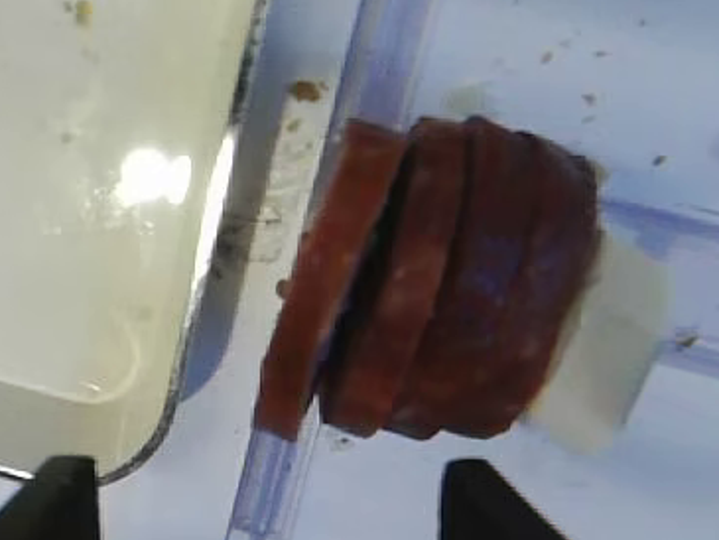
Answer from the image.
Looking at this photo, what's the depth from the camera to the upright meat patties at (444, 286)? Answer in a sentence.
The depth is 16.7 cm.
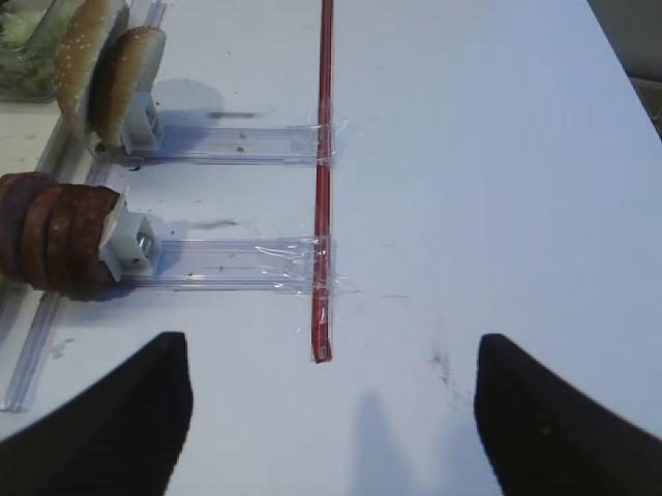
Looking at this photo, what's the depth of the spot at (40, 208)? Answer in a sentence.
The depth is 27.7 cm.
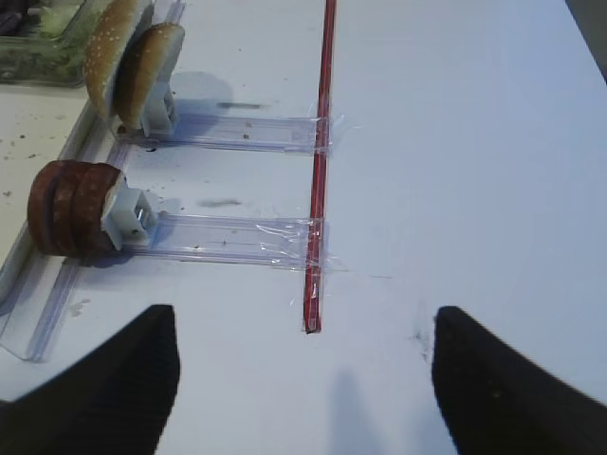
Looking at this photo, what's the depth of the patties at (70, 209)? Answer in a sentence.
The depth is 28.0 cm.
